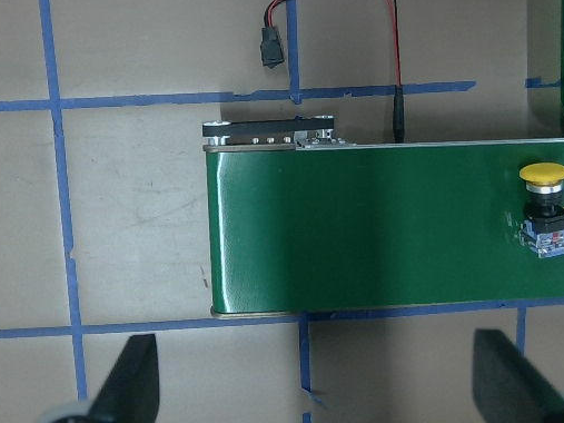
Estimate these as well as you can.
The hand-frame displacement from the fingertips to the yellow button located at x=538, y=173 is 22 cm right, 1 cm up and 30 cm forward.
